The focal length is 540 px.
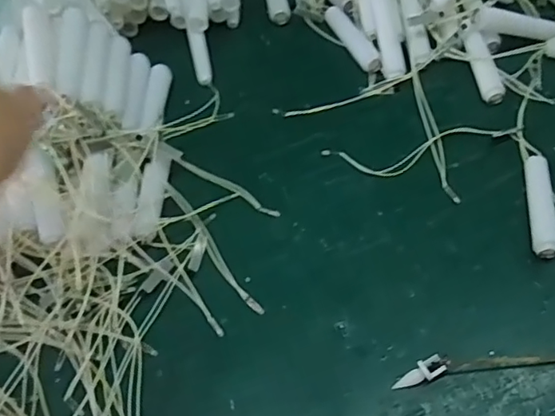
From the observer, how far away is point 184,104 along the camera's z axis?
542 mm

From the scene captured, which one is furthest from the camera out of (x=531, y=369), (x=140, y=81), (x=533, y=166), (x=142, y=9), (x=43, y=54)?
(x=142, y=9)

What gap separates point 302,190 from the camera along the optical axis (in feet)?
1.519

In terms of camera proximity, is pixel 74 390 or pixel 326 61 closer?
pixel 74 390

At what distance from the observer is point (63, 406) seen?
14.84 inches

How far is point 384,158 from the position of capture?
1.538 feet

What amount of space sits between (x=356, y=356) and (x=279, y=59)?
31.7 cm

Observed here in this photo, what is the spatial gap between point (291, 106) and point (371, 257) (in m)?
0.172

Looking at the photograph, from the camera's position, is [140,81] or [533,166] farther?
[140,81]

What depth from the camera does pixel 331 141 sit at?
486 mm

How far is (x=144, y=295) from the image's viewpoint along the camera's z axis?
41.9 centimetres

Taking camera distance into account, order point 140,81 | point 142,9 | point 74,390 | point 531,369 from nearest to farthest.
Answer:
point 531,369 → point 74,390 → point 140,81 → point 142,9

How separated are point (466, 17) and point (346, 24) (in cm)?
11.7

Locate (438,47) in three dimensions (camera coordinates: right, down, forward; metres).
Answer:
(0.152, -0.149, 0.510)

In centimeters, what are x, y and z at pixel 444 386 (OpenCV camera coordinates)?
(11.4, 12.3, 35.1)

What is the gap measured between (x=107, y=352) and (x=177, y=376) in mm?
55

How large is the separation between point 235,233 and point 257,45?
0.740 ft

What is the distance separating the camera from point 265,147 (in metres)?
0.495

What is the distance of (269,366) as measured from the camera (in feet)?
1.239

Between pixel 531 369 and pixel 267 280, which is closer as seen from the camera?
pixel 531 369

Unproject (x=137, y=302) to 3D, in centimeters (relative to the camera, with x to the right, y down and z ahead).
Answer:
(-10.1, 7.1, 41.6)

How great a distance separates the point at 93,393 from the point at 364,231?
228mm

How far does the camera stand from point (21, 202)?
1.437 feet
